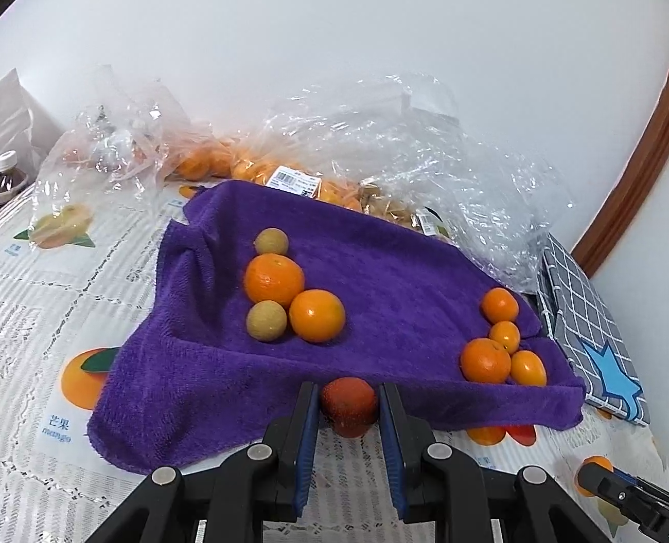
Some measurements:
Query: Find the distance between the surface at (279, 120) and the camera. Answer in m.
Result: roughly 0.382 m
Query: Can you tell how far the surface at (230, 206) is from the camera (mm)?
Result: roughly 261 mm
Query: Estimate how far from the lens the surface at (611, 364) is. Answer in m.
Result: roughly 0.318 m
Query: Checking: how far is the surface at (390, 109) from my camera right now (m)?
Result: roughly 0.402 m
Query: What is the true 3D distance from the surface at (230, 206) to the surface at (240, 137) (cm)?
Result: roughly 17.8 cm
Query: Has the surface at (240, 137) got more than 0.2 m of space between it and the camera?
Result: yes
